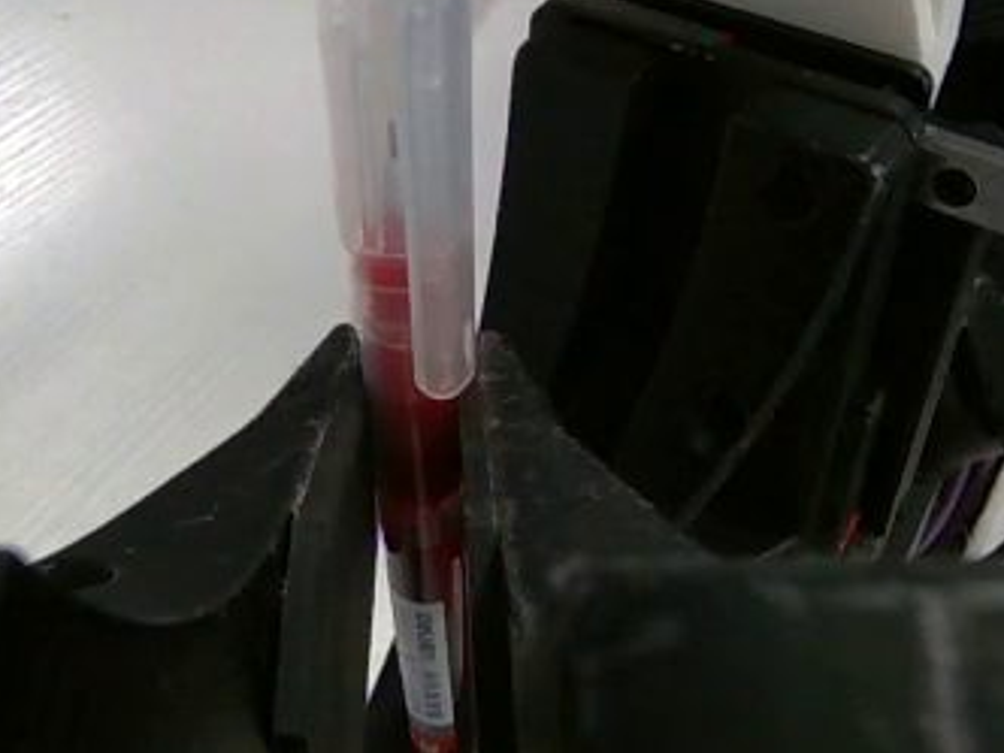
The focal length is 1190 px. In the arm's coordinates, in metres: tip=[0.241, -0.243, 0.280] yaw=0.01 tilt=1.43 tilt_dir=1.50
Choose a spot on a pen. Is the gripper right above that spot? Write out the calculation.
Pen: at (415, 204)
Where the gripper would land: (9, 666)
Gap right in the picture ≈ -0.027 m (as if seen from straight overhead; perspective puts the point's pixel right of the landing spot)
Gap up in the picture ≈ -0.014 m (as if seen from straight overhead; perspective puts the point's pixel above the landing spot)
Picture right, in the arm's axes = (cos(yaw), sin(yaw)) = (cos(0.01), sin(0.01)) = (1.000, 0.010)
Picture up, in the arm's axes = (-sin(yaw), cos(yaw)) = (-0.010, 1.000)
Move = gap right × picture right + gap up × picture up = -0.027 × (1.000, 0.010) + (-0.014) × (-0.010, 1.000) = (-0.027, -0.014) m
New position = tip + move = (0.241, -0.243) + (-0.027, -0.014) = (0.214, -0.257) m
Distance to move = √((-0.027)² + (-0.014)²) = 0.030 m
Lined up (within 0.02 m)? 0.030 ≥ 0.02, so no
